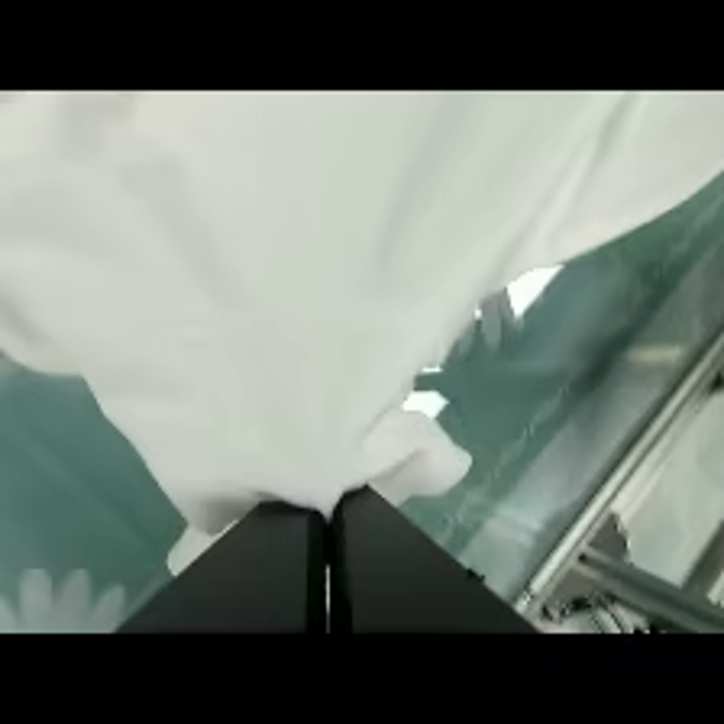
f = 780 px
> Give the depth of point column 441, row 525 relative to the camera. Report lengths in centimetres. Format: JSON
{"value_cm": 44.3}
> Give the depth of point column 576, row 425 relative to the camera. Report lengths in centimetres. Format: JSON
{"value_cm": 48.4}
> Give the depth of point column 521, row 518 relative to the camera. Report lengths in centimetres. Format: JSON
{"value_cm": 47.4}
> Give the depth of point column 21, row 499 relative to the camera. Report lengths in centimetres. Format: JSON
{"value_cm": 32.6}
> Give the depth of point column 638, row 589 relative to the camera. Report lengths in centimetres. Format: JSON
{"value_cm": 45.2}
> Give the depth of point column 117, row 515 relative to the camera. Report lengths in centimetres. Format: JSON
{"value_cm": 34.8}
